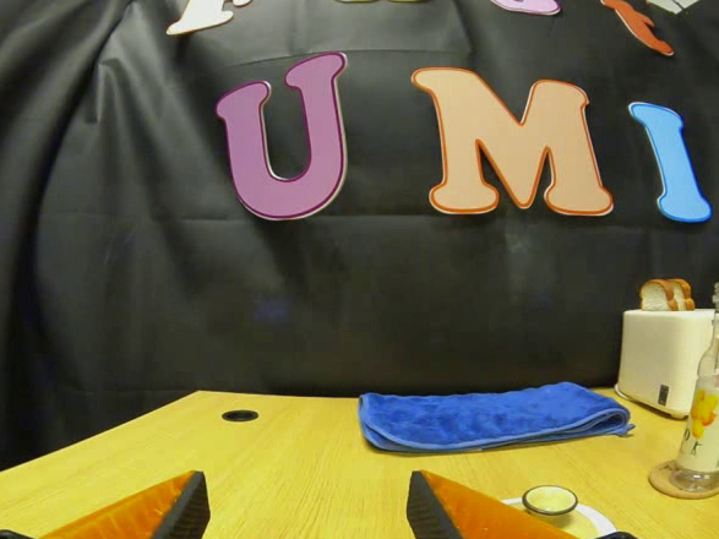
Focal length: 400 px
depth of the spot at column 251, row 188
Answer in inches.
25.0 in

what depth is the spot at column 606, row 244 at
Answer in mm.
568 mm

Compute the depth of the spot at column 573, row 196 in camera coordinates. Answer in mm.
575 mm

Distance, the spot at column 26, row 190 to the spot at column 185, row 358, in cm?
48.7 cm

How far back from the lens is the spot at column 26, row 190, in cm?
52.5 cm

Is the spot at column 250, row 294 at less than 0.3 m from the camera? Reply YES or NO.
NO

